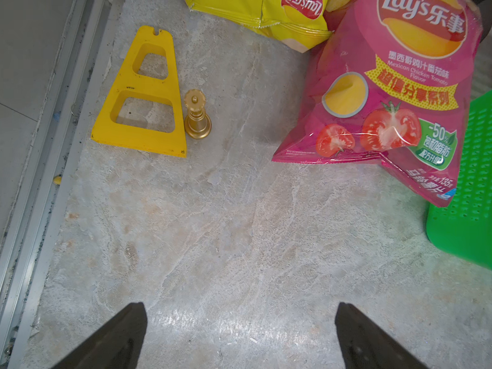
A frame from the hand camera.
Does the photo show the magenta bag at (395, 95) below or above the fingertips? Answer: above
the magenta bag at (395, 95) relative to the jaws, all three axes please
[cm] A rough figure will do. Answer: right by 14 cm, up by 8 cm and forward by 14 cm
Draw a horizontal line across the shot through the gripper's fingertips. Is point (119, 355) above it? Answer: no
